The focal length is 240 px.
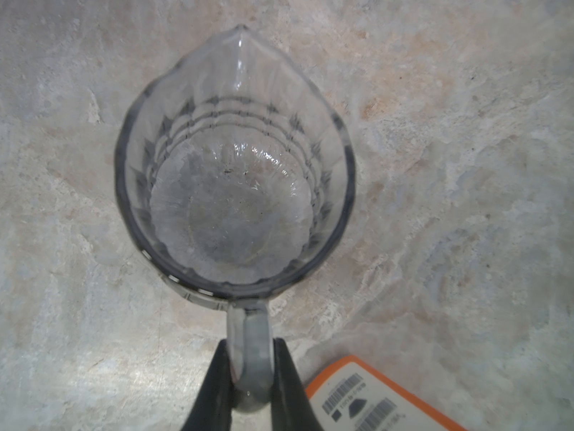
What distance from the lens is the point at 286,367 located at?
0.247 ft

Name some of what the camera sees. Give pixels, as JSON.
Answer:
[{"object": "glass server", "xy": [234, 179]}]

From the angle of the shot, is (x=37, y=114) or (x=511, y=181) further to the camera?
(x=511, y=181)

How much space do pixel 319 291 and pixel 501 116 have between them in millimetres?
215

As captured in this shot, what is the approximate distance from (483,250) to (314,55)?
205mm

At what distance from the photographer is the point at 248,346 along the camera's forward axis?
72 mm

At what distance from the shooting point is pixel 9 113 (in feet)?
0.47

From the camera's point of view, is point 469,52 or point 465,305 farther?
point 469,52

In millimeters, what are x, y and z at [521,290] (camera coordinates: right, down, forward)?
(189, 57, 232)

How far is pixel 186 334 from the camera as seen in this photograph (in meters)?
0.16

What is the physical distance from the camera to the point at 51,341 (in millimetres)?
142

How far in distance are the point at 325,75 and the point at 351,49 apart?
0.108 feet

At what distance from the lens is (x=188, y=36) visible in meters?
0.18

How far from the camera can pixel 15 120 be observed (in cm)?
14.5

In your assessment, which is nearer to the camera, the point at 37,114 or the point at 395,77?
the point at 37,114

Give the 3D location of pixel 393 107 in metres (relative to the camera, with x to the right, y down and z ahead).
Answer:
(0.086, -0.084, 0.217)

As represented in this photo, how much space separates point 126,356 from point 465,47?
36.1 cm

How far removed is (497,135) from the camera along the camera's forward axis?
0.784 ft
